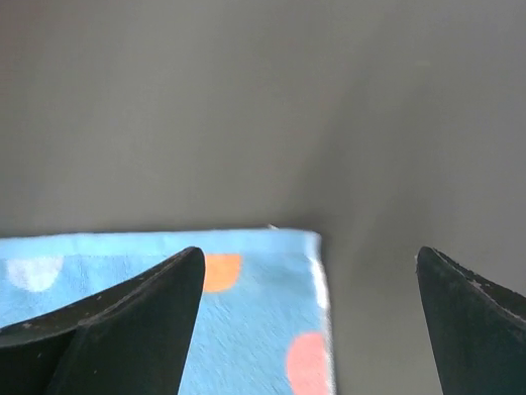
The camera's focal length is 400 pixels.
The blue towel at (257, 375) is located 11 centimeters from the end effector's fingertips.
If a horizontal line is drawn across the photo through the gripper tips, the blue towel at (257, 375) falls below it.
